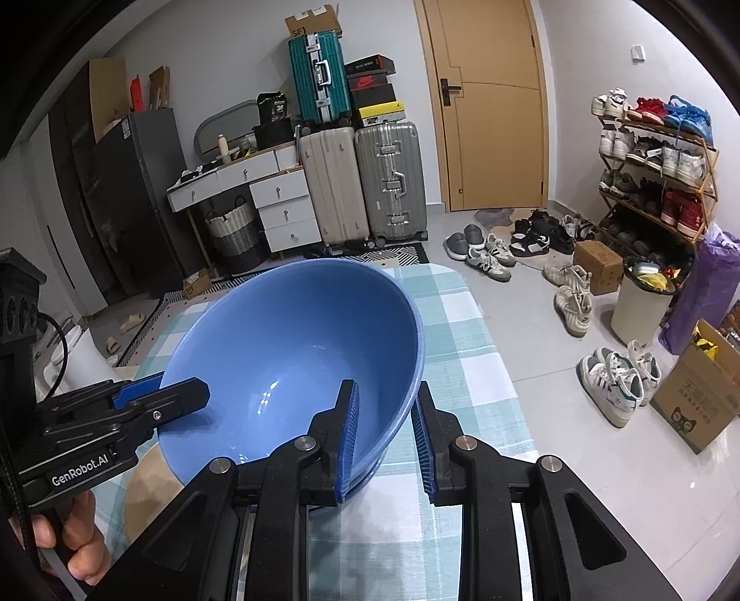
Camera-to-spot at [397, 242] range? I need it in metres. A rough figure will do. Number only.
1.9
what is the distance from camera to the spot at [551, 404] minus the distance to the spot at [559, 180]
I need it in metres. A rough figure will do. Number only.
-1.2
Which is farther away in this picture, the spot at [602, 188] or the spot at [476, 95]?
spot at [476, 95]
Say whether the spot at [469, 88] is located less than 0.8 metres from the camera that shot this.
no
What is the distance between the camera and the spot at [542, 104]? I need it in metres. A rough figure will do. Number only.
1.7
